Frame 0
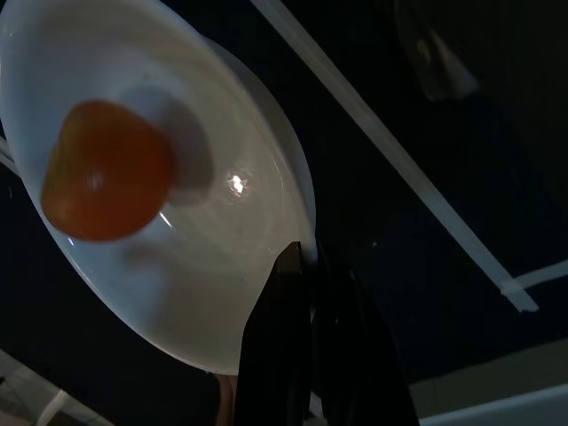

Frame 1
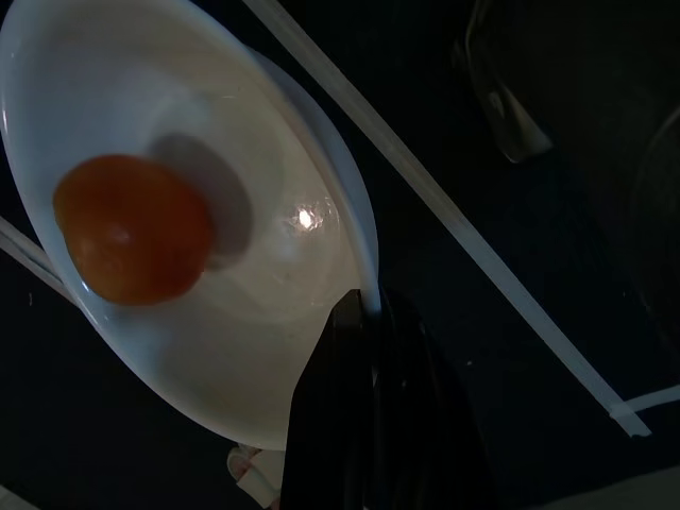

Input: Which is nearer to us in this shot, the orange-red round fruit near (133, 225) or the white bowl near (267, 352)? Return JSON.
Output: {"answer": "orange-red round fruit"}
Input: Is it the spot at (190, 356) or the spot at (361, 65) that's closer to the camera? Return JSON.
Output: {"answer": "spot at (190, 356)"}
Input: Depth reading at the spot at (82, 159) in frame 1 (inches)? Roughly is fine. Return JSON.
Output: {"answer_in": 6}
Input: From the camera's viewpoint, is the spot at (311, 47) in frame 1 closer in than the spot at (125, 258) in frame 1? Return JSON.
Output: {"answer": false}
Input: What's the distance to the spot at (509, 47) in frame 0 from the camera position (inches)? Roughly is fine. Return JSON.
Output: {"answer_in": 11}
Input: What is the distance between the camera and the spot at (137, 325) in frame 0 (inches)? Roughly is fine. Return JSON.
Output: {"answer_in": 7}
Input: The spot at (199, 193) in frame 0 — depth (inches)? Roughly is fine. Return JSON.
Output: {"answer_in": 6}
